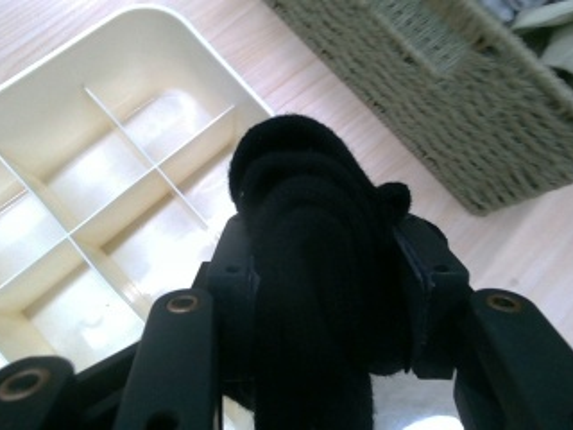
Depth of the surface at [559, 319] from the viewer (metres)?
0.277
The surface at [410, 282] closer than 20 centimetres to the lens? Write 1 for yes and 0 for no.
1
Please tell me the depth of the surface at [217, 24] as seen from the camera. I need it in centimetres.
28.8
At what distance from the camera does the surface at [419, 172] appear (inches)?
11.3
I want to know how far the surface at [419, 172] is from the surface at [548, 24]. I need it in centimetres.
15.2
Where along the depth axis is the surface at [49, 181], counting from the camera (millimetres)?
247
